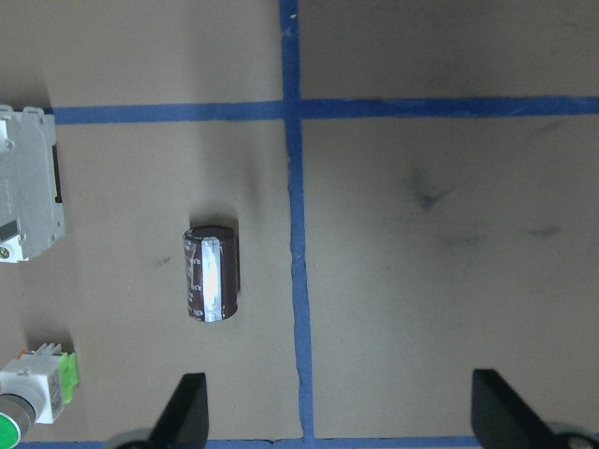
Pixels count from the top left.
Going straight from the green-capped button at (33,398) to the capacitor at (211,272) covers 135 millimetres.
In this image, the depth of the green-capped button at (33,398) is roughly 256 millimetres.
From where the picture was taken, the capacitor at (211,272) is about 240 millimetres away.
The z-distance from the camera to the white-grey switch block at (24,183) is 223 millimetres.
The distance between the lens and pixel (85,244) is 267 millimetres.
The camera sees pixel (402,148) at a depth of 246 millimetres.
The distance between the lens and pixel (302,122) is 242 millimetres.
